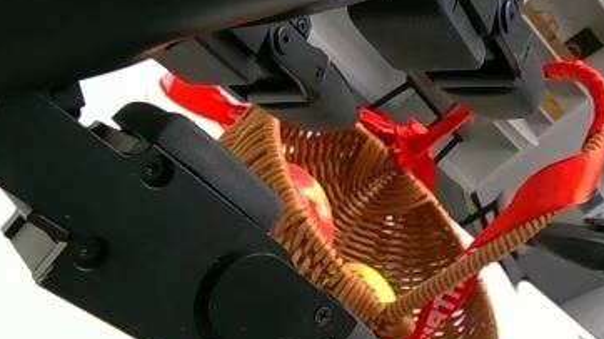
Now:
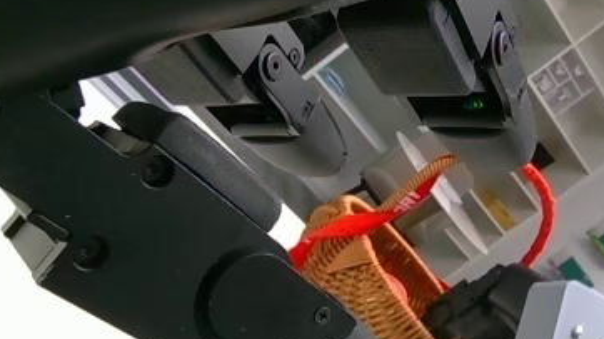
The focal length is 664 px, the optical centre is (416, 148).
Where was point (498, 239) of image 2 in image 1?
[547, 129]
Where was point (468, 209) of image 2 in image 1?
hidden
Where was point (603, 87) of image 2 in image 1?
out of view
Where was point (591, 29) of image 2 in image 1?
out of view
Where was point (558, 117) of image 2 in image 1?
out of view
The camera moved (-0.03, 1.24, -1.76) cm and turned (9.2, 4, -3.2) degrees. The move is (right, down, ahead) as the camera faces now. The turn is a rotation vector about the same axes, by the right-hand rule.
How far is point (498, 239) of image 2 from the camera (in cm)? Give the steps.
In image 1: (547, 129)
Lens distortion: small
With the camera's turn undone = (547, 129) rotated by (-9.2, -4, 3.2) degrees = (498, 242)
Shift in y = 242 - 239 = 3 px, too small to triangulate
Depth: about 435.5 cm
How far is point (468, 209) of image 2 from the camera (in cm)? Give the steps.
In image 1: hidden, so can't triangulate
Depth: about 426.5 cm
